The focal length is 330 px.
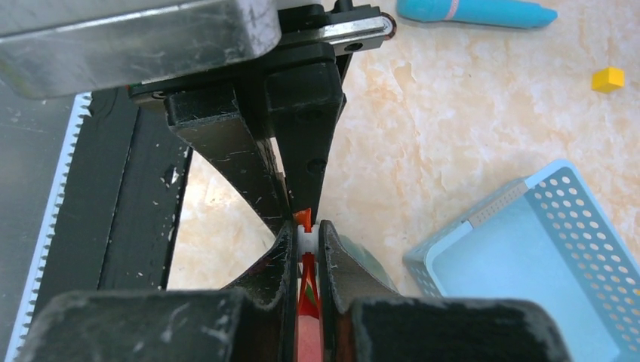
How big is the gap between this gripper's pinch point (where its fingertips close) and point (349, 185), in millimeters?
253

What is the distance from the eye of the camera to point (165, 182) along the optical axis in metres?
0.362

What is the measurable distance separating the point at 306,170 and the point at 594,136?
1.739 ft

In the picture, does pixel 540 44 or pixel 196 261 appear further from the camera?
pixel 540 44

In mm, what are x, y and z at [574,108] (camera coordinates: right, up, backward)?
(370, 108, -468)

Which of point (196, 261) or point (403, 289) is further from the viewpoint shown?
point (403, 289)

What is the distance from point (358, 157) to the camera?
15.96 inches

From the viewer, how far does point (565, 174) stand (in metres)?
0.363

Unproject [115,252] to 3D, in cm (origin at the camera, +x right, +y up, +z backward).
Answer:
(-21.7, -7.3, -34.3)

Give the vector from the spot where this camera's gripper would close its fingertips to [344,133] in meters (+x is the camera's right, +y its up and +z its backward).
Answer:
(0.034, 0.082, -0.257)

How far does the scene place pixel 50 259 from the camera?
0.329m

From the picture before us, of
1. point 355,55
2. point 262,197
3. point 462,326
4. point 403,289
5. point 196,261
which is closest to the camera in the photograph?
point 462,326

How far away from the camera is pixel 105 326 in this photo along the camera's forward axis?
0.101 ft

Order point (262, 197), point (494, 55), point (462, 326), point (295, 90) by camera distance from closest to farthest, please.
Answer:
point (462, 326) → point (295, 90) → point (262, 197) → point (494, 55)

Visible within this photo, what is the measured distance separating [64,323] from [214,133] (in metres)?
0.072

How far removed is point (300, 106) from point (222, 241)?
306 mm

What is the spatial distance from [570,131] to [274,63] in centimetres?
52.7

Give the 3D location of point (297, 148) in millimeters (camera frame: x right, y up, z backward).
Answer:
(-8, 12, -116)

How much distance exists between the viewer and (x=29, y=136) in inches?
13.47

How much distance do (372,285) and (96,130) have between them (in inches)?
15.14

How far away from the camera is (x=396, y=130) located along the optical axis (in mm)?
418

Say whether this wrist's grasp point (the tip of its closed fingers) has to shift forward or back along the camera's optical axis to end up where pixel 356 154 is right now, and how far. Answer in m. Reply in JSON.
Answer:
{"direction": "forward", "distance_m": 0.256}

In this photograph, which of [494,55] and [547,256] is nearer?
[547,256]

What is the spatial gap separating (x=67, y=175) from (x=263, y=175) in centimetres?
32.9

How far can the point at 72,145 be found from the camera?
0.348 meters

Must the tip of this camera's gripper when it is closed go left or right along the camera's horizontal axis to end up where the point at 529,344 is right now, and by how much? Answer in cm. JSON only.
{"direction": "right", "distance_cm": 2.4}

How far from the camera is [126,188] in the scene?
0.353 m
